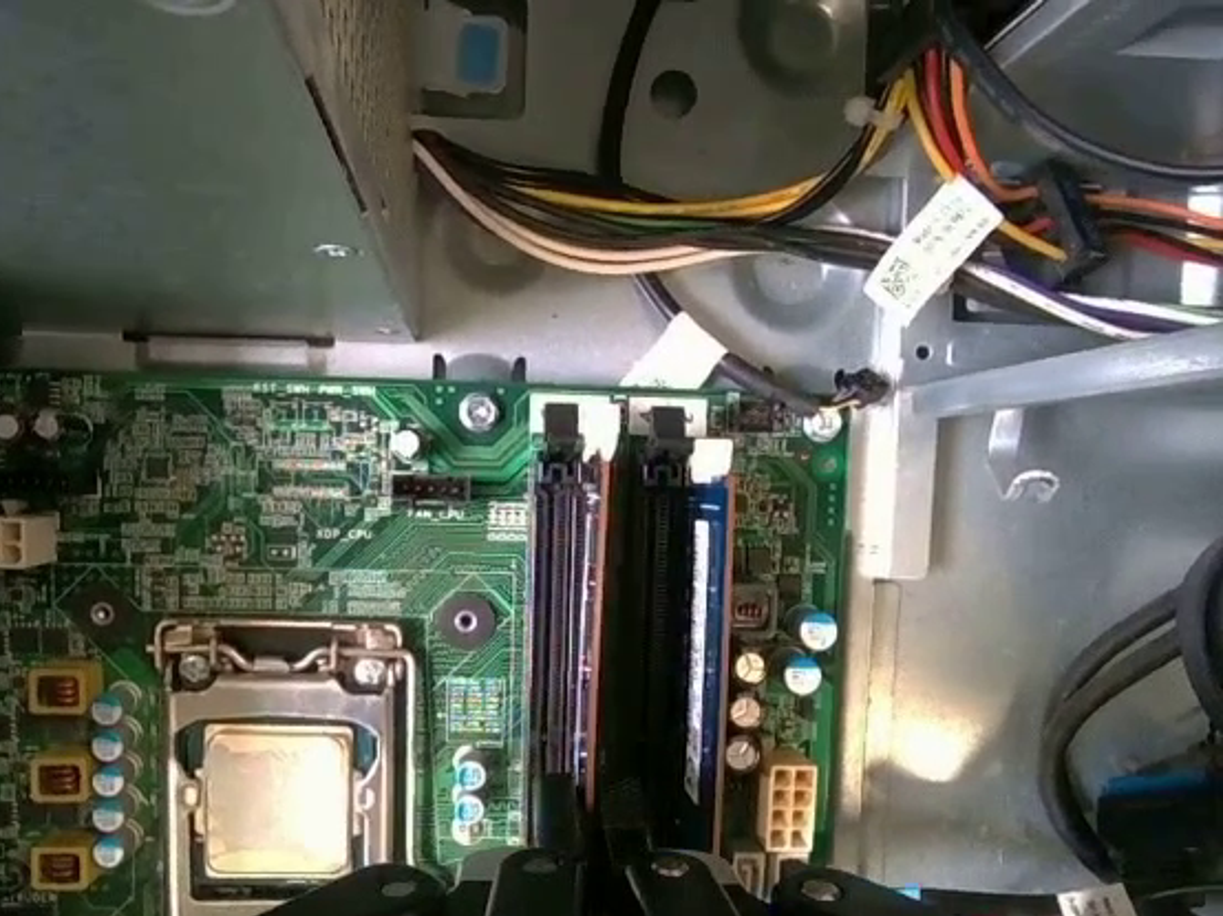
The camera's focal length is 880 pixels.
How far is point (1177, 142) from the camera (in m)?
0.16
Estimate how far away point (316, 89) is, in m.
0.07
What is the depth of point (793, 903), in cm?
10.4
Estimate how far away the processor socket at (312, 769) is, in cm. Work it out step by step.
True span ≈ 5.0 cm
Edge pixels: (167, 776), (412, 765)
Apparent span = √((412 - 167)² + (776 - 765)²) = 245 px
Depth = focal length × true span / apparent span = 880 × 5.0 / 245 = 18.0 cm
